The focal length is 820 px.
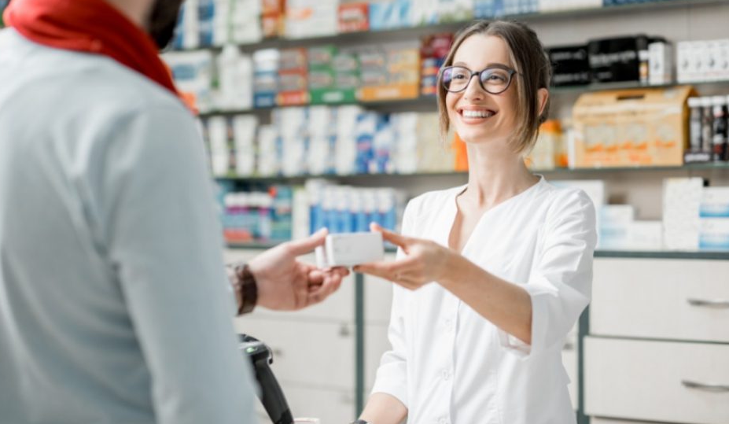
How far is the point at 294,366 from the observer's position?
4028 mm

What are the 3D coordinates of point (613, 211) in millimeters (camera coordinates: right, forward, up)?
(1087, 3585, 4)

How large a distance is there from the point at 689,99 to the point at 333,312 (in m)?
1.86

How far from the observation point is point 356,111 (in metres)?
4.16

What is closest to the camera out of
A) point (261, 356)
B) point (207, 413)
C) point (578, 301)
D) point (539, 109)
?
point (207, 413)

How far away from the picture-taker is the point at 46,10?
2.69 ft

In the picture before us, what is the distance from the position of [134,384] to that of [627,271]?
9.44ft

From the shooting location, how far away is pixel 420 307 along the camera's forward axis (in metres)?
1.73

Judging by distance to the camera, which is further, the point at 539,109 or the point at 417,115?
the point at 417,115

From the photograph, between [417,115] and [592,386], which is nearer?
[592,386]

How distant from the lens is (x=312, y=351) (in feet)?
13.1

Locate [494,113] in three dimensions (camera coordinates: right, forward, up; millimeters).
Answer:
(278, 1751, 211)

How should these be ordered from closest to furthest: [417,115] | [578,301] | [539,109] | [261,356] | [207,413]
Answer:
[207,413]
[261,356]
[578,301]
[539,109]
[417,115]

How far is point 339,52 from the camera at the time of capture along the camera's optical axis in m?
4.42

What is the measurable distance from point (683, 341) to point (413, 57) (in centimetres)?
181

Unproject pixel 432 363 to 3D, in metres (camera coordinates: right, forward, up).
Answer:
(0.14, 1.68, -0.31)

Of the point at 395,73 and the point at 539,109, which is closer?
the point at 539,109

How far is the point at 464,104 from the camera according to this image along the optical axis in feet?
5.77

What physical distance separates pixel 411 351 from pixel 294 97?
9.10 ft

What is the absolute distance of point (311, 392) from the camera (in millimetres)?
3985

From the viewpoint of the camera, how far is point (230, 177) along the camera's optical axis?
453 cm

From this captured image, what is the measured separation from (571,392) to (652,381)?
32 centimetres

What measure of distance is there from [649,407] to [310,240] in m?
2.52
